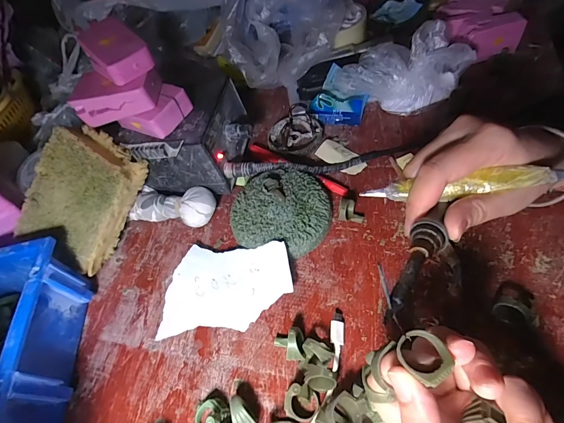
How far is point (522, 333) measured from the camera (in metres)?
0.252

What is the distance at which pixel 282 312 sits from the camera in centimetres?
29.5

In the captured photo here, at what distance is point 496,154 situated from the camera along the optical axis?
20.8 centimetres

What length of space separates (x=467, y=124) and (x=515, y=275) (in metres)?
0.147

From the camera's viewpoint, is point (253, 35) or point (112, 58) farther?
point (253, 35)

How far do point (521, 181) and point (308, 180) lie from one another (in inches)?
7.45

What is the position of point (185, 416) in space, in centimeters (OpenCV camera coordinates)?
(-7.9, 16.7, 26.3)

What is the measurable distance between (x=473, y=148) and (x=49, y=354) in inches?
14.74

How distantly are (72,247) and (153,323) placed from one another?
0.114m

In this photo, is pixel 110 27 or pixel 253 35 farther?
pixel 253 35

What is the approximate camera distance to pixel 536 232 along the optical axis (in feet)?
0.964

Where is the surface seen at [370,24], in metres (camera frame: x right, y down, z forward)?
(0.140, -0.294, 0.509)

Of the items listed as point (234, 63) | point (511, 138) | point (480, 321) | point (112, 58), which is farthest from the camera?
point (234, 63)

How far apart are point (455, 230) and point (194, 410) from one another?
0.243 meters

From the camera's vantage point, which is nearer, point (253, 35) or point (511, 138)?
point (511, 138)

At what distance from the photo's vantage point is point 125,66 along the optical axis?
300 mm

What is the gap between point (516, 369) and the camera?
238 mm

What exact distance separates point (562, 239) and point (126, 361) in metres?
0.408

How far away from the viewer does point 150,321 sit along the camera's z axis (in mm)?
315

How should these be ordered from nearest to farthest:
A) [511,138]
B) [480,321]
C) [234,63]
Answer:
1. [511,138]
2. [480,321]
3. [234,63]

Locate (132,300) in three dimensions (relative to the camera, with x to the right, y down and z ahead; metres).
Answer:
(-0.153, 0.091, 0.331)

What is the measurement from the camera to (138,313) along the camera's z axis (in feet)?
1.058

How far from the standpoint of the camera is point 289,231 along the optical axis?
12.40 inches
